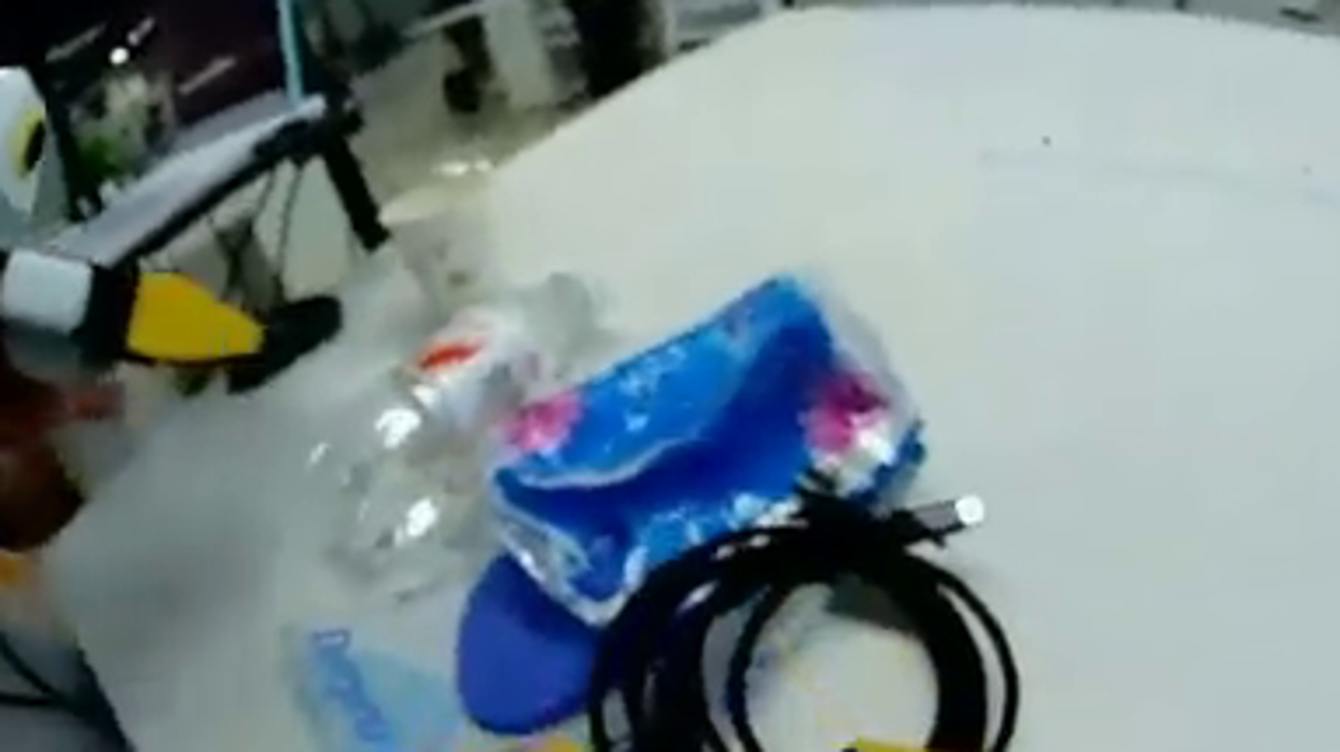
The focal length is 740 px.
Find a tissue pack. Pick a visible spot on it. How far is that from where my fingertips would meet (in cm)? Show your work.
Where the fingertips would meet: at (761, 721), depth ≈ 12.8 cm
Tissue pack: at (680, 435), depth ≈ 23.9 cm
Ahead = object depth - fingertip depth = 23.9 - 12.8 = 11.1 cm
Right of the fingertips ≈ -1.8 cm
Down from the fingertips ≈ -5.0 cm
Distance = √(ahead² + right² + down²) = √(11.1² + (-1.8)² + (-5.0)²) = 12.3 cm
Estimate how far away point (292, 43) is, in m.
0.43
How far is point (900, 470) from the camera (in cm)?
23.1
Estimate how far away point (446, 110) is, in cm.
433.5
